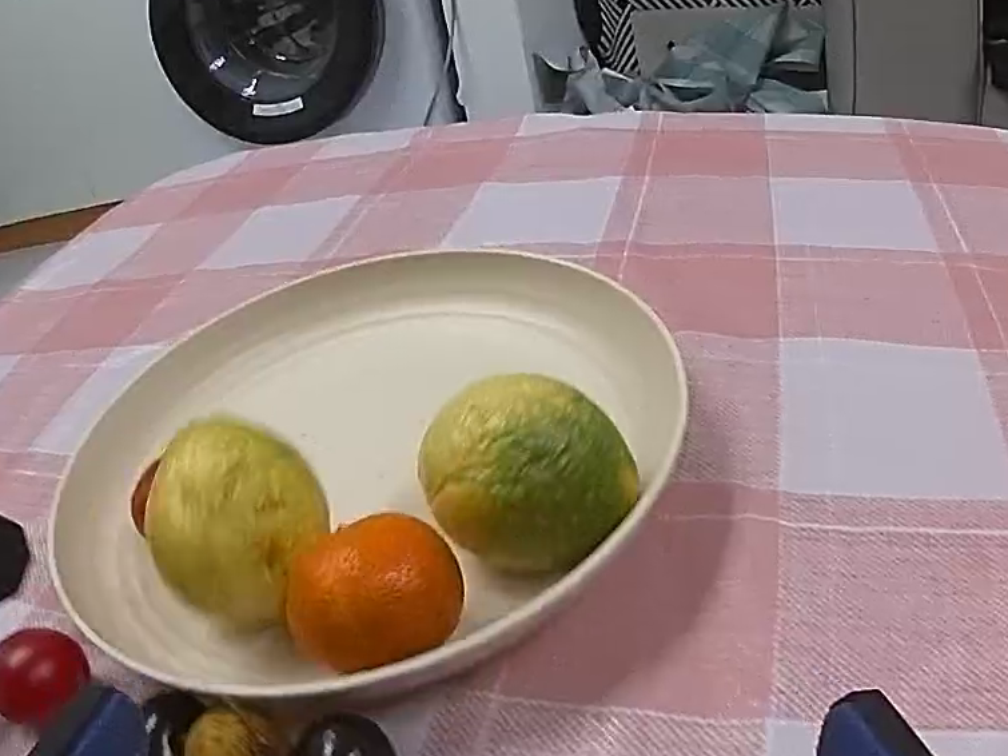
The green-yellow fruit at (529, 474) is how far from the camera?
About 183 mm.
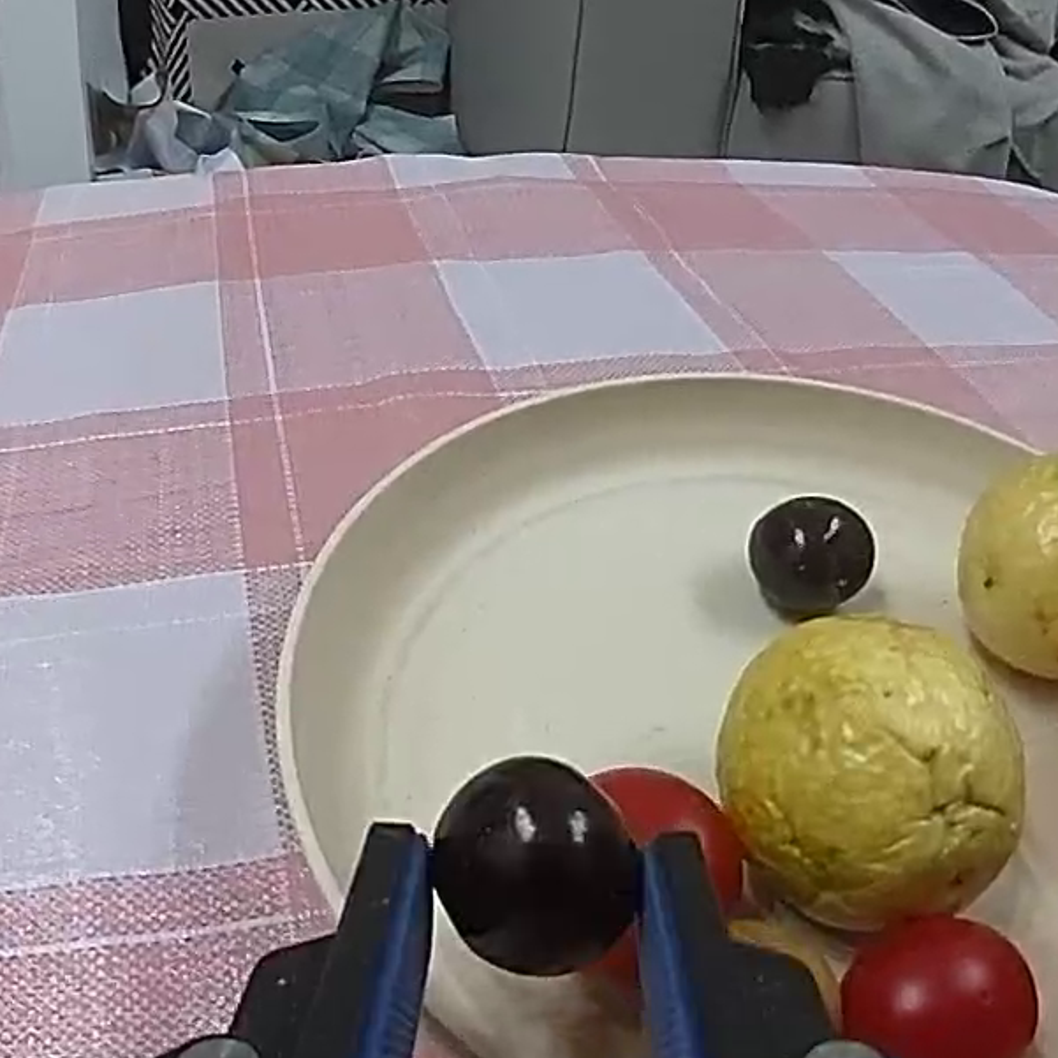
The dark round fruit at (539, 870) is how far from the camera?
About 114 mm.
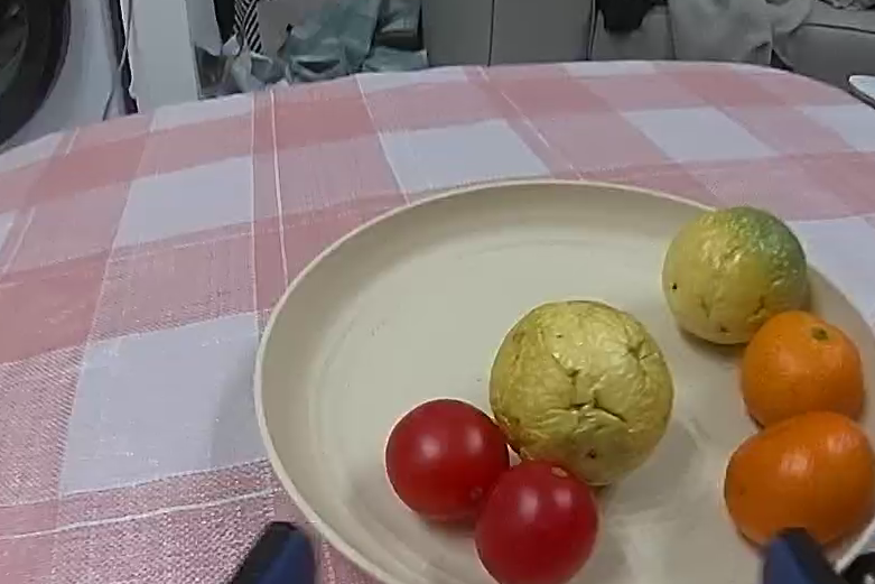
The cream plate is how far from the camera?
About 242 mm.
